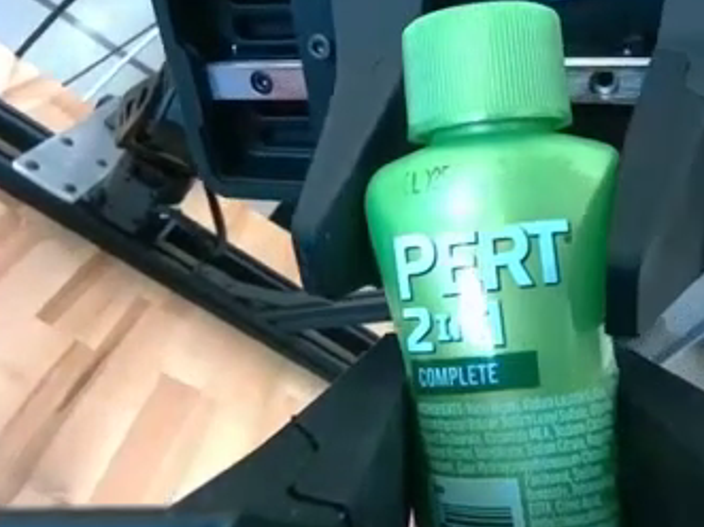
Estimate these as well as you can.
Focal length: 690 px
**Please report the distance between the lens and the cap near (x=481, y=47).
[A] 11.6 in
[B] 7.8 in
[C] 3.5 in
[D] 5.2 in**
[C] 3.5 in

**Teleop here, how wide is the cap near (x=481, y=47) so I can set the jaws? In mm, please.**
21 mm

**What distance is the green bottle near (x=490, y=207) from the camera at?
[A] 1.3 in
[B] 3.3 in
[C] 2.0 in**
[B] 3.3 in

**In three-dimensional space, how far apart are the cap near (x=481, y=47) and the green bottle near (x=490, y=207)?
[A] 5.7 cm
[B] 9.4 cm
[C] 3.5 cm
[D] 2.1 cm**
[D] 2.1 cm

